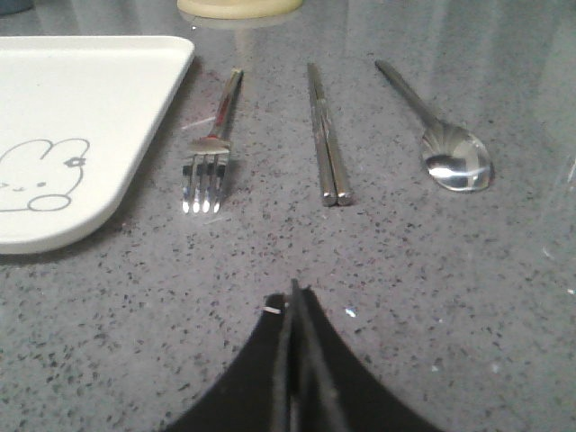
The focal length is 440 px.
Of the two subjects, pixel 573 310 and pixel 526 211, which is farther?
pixel 526 211

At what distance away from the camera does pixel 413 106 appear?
0.987 ft

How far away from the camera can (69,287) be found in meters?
0.179

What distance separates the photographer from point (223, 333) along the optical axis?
0.160 m

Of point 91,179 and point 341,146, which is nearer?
point 91,179

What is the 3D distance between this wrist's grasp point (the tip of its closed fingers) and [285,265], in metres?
0.070

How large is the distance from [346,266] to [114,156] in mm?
152

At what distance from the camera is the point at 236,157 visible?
257 millimetres

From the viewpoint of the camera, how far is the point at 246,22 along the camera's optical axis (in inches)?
18.59

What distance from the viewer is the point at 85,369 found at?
0.150m

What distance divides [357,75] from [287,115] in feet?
0.291

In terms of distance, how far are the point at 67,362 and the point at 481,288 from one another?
0.154m

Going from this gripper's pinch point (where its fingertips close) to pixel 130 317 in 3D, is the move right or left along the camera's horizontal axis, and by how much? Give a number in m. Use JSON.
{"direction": "left", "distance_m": 0.061}

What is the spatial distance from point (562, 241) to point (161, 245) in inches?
6.95

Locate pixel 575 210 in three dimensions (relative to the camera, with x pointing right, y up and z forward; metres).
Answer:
(0.138, -0.002, 0.212)

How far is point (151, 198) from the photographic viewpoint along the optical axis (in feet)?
0.740

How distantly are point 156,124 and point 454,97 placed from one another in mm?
205

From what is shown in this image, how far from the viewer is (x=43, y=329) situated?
0.535 ft

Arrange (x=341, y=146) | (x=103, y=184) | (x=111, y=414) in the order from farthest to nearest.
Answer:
(x=341, y=146) → (x=103, y=184) → (x=111, y=414)

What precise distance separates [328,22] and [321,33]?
0.120 ft

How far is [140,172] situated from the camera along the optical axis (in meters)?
0.246

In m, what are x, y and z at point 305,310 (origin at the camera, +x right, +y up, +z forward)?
(0.005, -0.024, 0.100)

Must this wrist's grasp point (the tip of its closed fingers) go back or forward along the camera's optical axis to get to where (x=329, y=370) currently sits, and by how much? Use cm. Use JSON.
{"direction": "back", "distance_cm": 3.9}

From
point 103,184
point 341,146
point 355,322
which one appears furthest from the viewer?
point 341,146

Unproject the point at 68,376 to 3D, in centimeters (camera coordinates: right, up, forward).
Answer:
(-7.2, -5.7, 14.8)

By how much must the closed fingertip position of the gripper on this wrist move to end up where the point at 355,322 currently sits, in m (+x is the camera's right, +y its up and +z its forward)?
(0.023, -0.011, 0.046)
